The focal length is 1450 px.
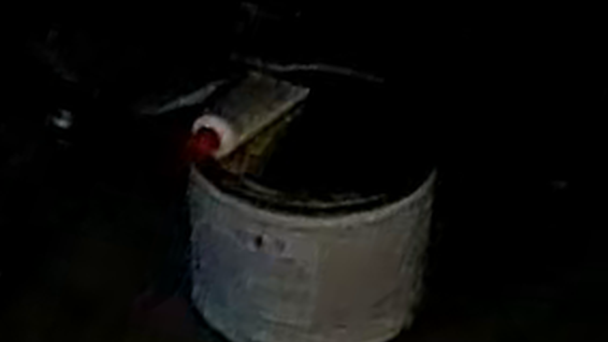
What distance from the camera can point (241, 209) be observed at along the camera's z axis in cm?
92.4

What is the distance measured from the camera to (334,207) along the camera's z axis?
0.907 meters

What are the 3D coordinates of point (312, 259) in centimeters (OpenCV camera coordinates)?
(0.5, 5.6, 92.6)

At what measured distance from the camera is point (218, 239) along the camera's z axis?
943 mm

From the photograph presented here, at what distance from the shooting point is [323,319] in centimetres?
95.4

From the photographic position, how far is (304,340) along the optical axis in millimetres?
967

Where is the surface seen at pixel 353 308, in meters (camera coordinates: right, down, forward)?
(0.032, 0.090, 0.944)

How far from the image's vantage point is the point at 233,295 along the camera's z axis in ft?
3.178

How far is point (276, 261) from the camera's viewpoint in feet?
3.076

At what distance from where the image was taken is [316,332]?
961 millimetres

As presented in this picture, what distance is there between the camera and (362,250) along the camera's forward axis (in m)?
0.909
